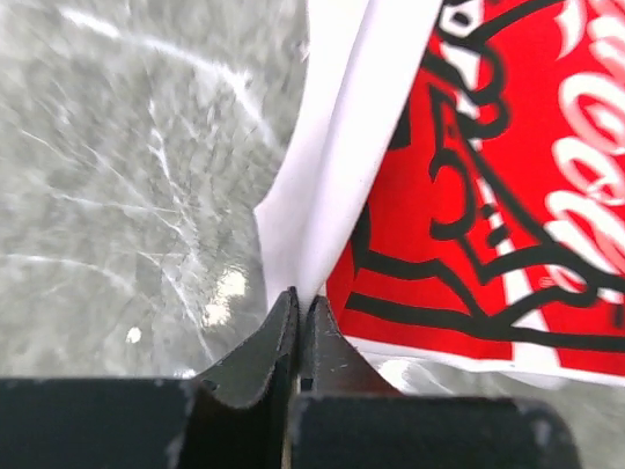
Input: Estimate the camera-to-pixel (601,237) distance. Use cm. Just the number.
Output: 23.9
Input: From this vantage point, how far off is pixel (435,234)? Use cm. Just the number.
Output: 23.4
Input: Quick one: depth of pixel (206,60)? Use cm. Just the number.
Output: 24.9
